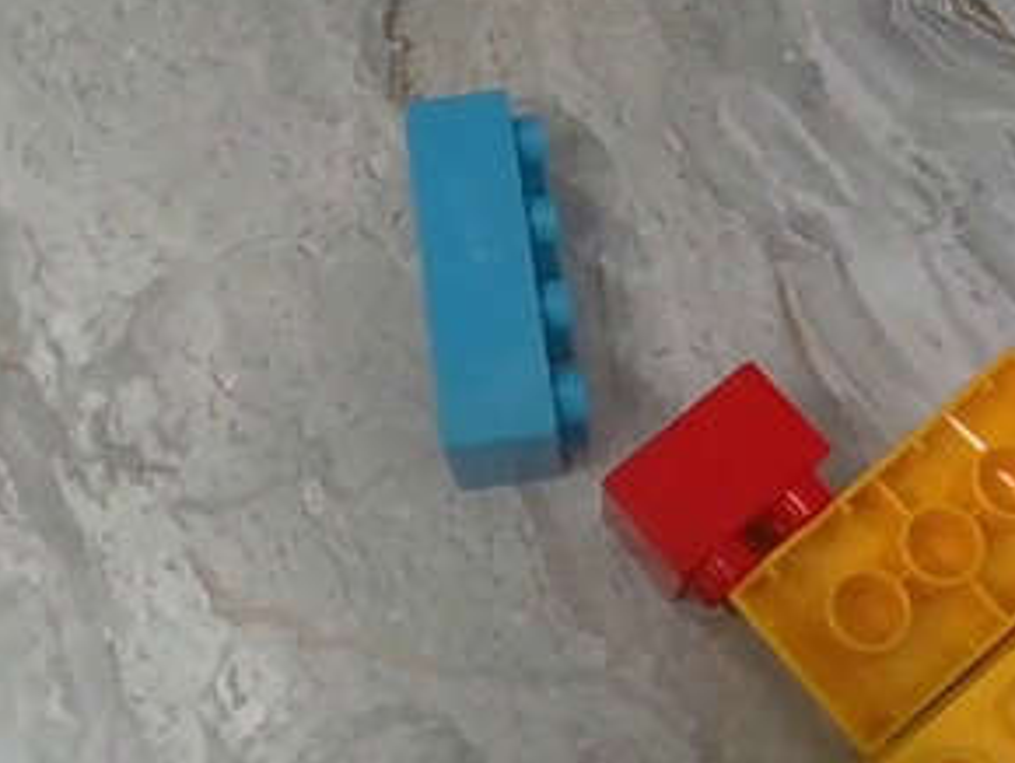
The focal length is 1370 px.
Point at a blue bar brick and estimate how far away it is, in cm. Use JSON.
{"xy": [498, 281], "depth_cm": 22.9}
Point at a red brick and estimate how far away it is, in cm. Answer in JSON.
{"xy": [712, 481], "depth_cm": 21.2}
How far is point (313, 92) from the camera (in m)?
0.28
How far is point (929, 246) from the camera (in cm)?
25.7
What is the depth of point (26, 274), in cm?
27.2
